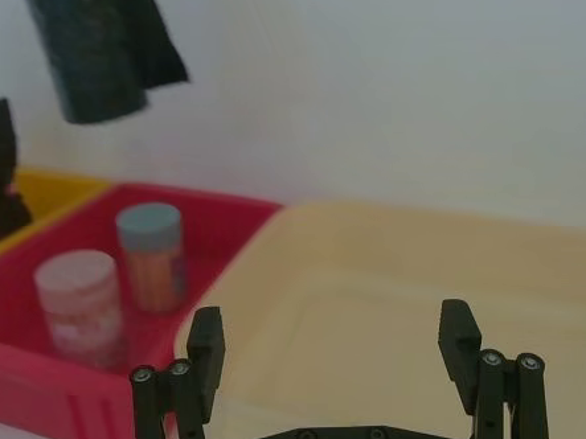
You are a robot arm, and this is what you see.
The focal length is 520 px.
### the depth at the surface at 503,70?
39.5 centimetres

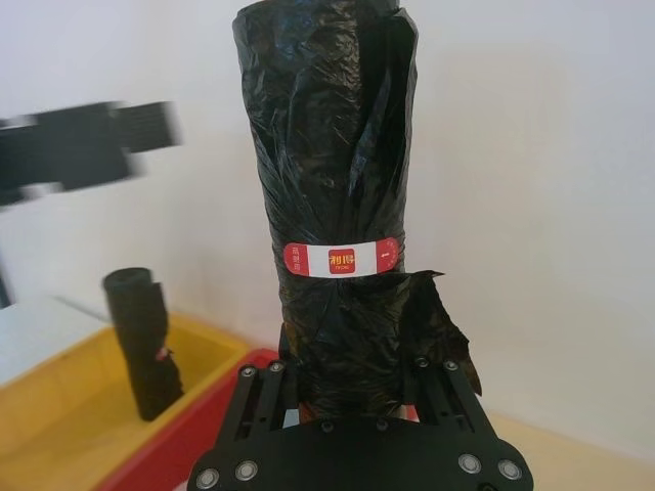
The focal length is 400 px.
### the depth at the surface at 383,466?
10.6 centimetres

